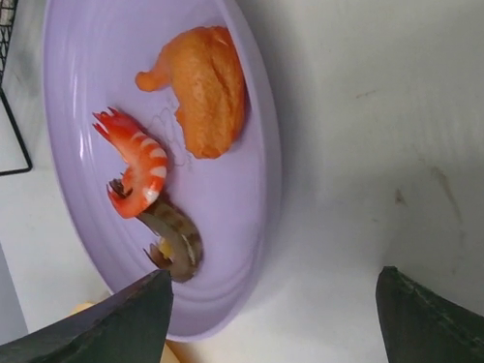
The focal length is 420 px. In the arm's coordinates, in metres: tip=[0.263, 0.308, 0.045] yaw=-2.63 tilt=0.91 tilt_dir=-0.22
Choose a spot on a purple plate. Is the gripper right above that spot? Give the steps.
Purple plate: at (108, 34)
Going straight down, the gripper lands at: (326, 253)
Error right in the picture ≈ -0.142 m
Error up in the picture ≈ 0.092 m
Picture right, in the arm's axes = (cos(yaw), sin(yaw)) = (cos(-2.63), sin(-2.63)) = (-0.872, -0.490)
Picture up, in the arm's axes = (-sin(yaw), cos(yaw)) = (0.490, -0.872)
Move = error right × picture right + error up × picture up = -0.142 × (-0.872, -0.490) + 0.092 × (0.490, -0.872) = (0.169, -0.011) m
Target = tip + move = (0.263, 0.308) + (0.169, -0.011) = (0.432, 0.297) m
Distance to move = √(0.169² + (-0.011)²) = 0.169 m
Lined up (within 0.02 m)? 0.169 ≥ 0.02, so no
